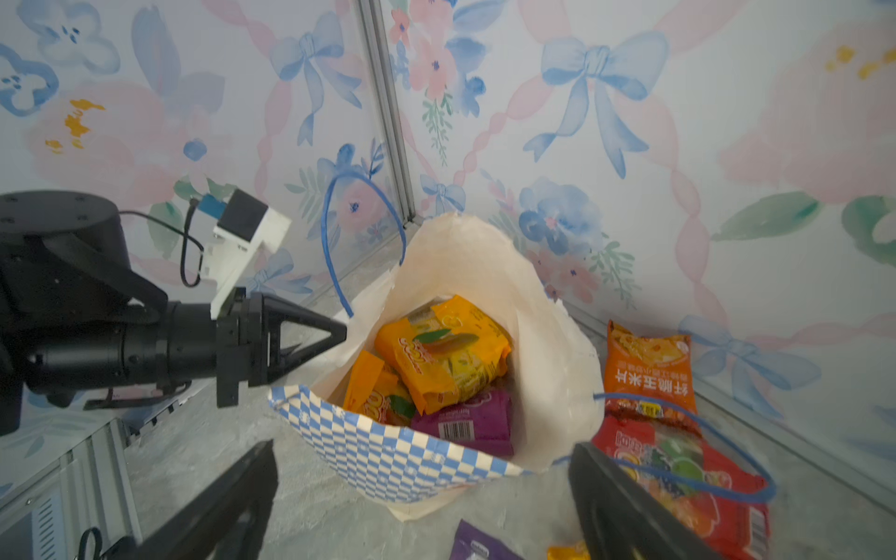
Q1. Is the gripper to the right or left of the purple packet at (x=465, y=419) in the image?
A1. left

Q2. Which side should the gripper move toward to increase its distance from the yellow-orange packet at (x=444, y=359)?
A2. left

